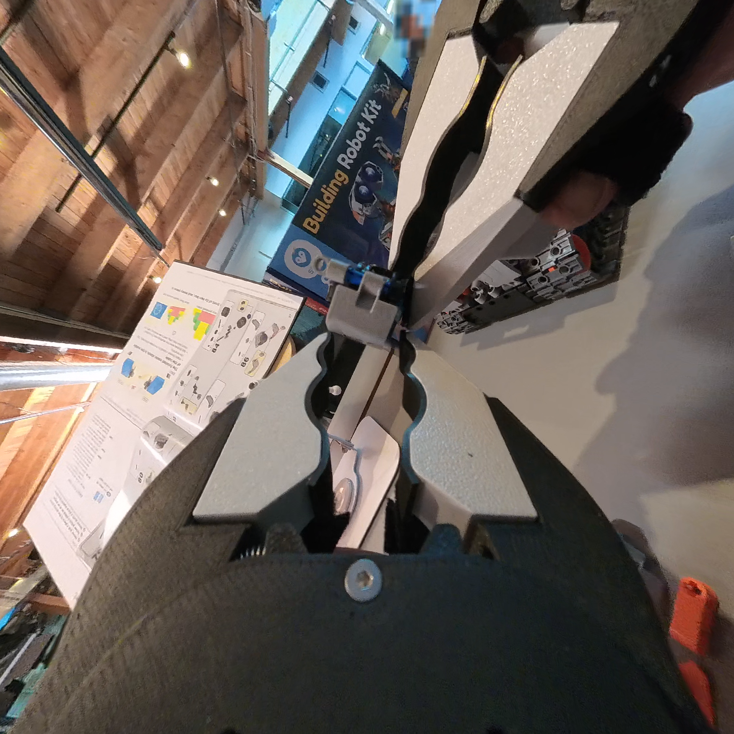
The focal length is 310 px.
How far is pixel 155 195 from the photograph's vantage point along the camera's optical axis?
4.587 meters

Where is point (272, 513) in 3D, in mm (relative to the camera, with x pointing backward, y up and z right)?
(-64, -30, -20)

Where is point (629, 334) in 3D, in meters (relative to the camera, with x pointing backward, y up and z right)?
(-0.184, 0.020, 0.157)

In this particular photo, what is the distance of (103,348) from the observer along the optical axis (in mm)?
3446

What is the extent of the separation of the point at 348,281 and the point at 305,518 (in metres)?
0.082

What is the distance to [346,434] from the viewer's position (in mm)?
541

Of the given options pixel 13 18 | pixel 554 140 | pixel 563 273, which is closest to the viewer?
pixel 554 140

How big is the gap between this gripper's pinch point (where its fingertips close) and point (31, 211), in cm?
394.7

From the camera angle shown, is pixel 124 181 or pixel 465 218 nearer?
pixel 465 218

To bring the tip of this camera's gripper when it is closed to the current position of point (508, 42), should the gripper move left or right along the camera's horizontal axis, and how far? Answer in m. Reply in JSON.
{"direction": "right", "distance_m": 0.051}

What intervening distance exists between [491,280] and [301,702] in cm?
24.9

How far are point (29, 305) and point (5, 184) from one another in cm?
141.9

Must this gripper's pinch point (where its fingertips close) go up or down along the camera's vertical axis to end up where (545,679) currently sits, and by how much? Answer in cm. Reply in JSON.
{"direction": "down", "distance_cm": 5.6}

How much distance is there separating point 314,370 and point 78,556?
47.1cm

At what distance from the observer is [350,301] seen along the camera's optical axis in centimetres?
11.4

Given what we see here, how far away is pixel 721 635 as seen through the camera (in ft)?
0.357

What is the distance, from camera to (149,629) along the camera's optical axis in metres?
0.044

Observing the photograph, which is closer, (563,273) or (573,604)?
(573,604)

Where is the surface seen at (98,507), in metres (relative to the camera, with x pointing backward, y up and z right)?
(-0.384, -0.176, -0.334)

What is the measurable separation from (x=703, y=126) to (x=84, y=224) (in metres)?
5.095

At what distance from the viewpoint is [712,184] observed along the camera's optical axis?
0.592ft

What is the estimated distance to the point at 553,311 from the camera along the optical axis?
245 mm

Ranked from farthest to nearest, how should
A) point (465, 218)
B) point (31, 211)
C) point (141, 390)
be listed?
point (31, 211) → point (141, 390) → point (465, 218)

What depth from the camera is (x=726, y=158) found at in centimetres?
18.0

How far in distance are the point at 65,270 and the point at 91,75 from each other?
2035 millimetres

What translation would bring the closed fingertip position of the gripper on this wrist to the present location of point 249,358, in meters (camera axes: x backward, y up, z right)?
(-0.214, -0.005, -0.140)
